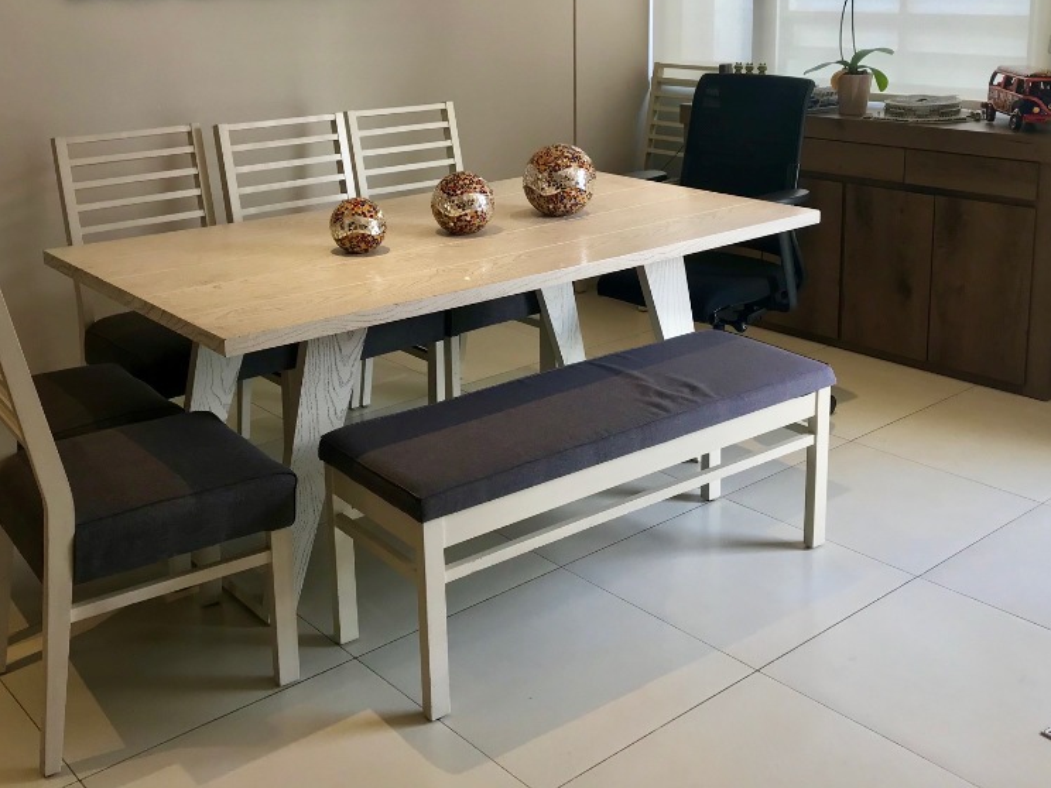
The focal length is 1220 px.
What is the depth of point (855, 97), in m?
4.43
